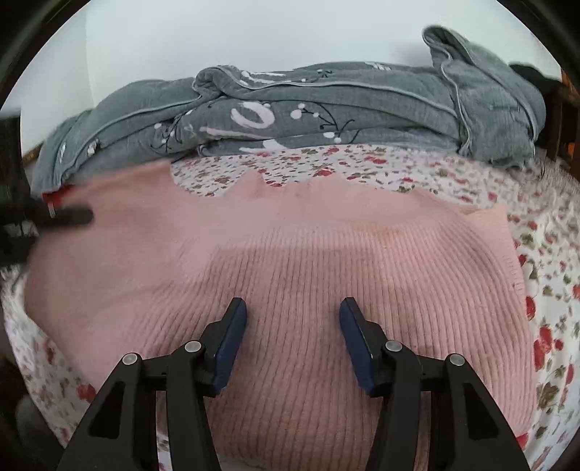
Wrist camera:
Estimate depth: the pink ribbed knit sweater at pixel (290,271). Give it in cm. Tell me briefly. Close to 14.0 cm.
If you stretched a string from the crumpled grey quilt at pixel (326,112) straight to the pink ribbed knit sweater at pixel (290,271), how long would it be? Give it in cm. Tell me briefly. Straight line: 37.9 cm.
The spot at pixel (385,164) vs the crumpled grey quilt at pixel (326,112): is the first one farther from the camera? no
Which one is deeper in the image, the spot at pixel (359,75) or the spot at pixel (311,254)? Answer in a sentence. The spot at pixel (359,75) is the farther one.
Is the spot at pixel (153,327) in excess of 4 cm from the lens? yes
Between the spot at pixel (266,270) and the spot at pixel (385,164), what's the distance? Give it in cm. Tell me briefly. Around 28.9 cm, point to point.
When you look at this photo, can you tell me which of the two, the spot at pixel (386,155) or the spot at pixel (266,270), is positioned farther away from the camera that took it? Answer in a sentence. The more distant is the spot at pixel (386,155).
